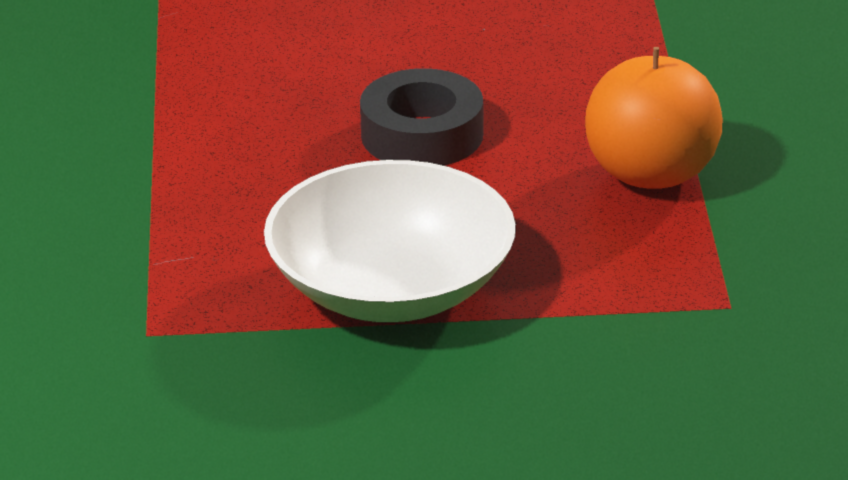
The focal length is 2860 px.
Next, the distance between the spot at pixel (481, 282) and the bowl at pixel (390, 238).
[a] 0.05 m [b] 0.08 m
b
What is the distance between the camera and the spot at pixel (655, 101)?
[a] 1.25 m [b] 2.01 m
a
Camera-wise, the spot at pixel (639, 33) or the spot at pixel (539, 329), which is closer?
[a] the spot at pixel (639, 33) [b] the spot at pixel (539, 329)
b
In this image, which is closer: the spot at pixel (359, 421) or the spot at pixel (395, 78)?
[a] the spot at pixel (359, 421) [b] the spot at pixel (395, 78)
a
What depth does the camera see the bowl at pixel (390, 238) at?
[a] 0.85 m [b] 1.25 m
b
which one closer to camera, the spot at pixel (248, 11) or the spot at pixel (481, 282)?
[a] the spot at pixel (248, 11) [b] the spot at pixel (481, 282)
b
